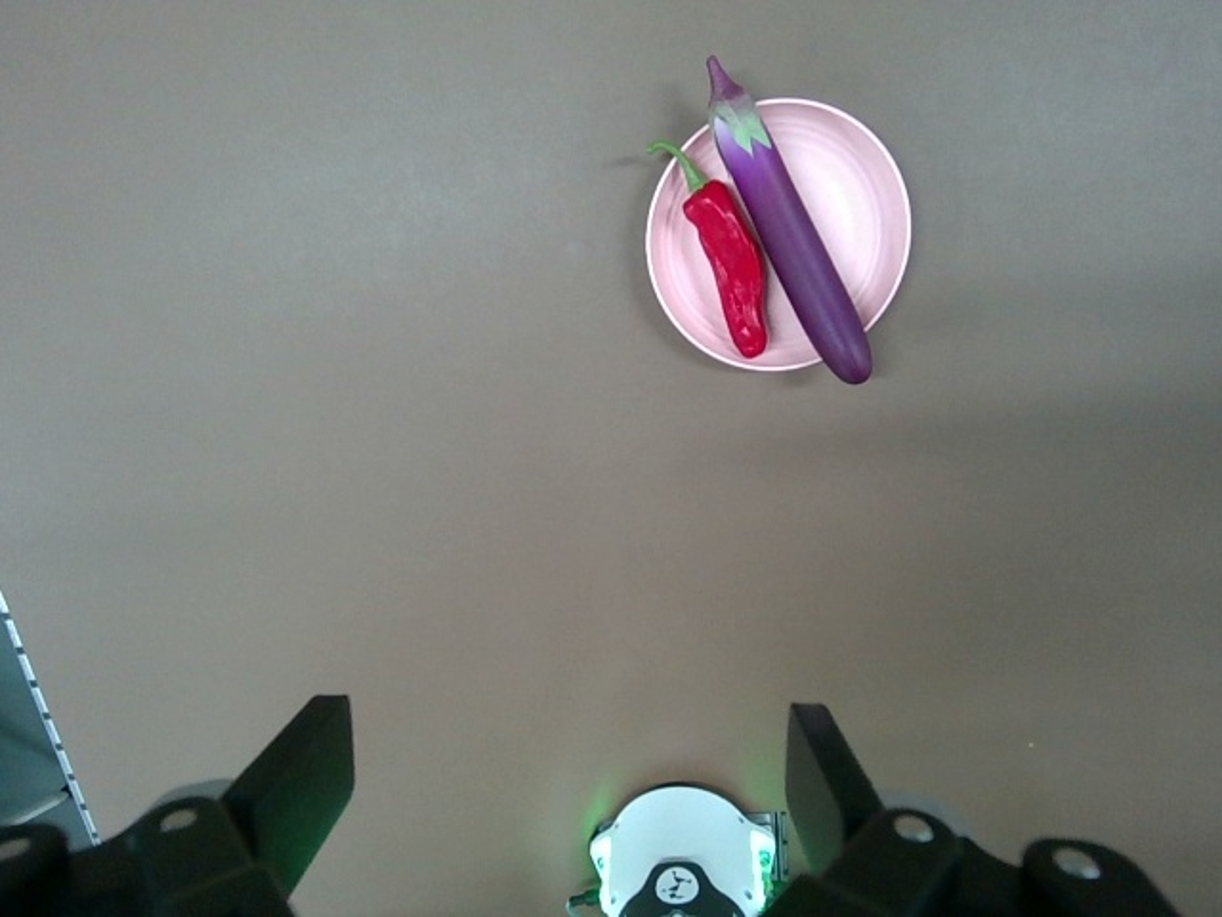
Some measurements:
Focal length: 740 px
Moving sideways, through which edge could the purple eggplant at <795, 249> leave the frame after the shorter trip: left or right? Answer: right
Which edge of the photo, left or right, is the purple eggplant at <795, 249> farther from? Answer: left
